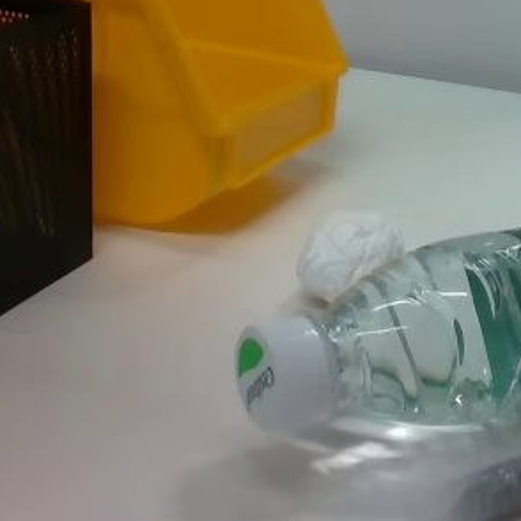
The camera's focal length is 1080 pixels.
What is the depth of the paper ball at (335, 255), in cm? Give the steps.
True span ≈ 4.2 cm
Endpoints: (300, 279), (388, 220)
Apparent span = √((388 - 300)² + (279 - 220)²) = 106 px
Depth = focal length × true span / apparent span = 1080 × 4.2 / 106 = 42.8 cm
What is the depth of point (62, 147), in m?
0.420
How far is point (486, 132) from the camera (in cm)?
68.1
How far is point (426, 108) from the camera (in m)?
0.718
